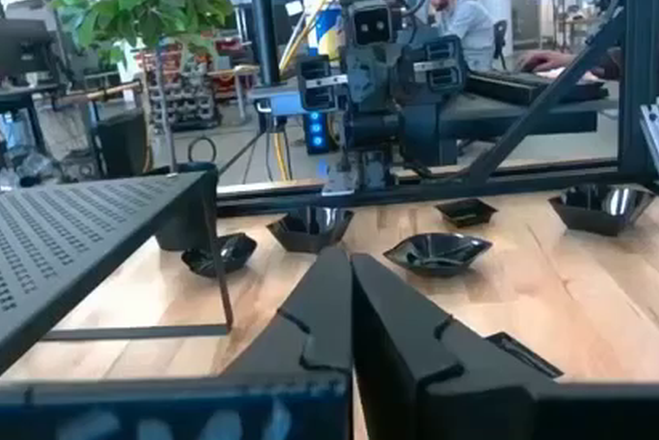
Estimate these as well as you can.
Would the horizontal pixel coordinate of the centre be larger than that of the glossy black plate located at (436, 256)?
no
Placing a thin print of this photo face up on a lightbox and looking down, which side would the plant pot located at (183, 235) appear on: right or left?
left
